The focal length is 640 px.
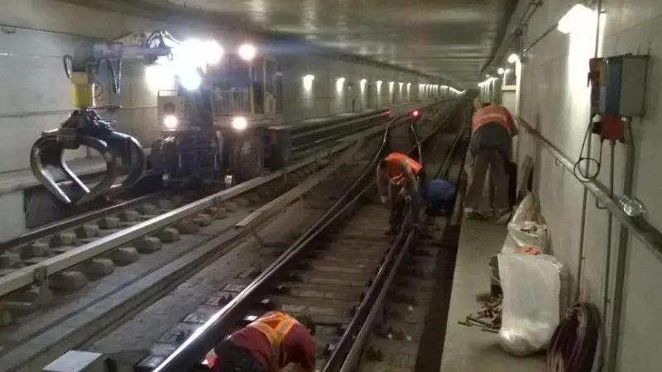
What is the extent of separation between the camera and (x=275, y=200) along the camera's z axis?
11898mm

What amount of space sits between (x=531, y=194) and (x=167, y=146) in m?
8.14

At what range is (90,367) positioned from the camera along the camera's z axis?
4484 mm

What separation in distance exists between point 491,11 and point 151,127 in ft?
27.1

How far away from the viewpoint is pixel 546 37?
24.8 ft

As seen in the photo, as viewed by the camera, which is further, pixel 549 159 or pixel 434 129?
pixel 434 129

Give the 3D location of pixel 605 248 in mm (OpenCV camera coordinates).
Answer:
(1643, 374, 3834)

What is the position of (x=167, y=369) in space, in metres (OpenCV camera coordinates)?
(-1.31, 1.47, 5.13)

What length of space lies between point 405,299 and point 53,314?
3.87m

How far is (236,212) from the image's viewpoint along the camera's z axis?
11812 millimetres

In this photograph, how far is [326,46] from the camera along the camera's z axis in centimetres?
2486

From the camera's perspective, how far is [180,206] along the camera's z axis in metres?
12.0

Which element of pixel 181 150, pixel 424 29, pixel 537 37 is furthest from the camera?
pixel 424 29

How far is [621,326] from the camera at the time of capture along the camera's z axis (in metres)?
3.45

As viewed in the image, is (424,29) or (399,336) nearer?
(399,336)

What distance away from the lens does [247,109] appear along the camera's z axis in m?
15.0

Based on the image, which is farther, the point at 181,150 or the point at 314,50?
the point at 314,50

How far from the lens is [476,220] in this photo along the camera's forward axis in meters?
9.72

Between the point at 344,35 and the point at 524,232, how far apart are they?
1484 centimetres

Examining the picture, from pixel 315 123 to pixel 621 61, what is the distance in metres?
21.8

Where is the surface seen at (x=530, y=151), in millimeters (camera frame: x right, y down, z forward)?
(2901, -498, 9289)

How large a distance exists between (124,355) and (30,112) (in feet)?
22.4

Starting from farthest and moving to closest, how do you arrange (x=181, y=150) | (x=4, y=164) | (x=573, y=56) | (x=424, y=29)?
1. (x=424, y=29)
2. (x=181, y=150)
3. (x=4, y=164)
4. (x=573, y=56)
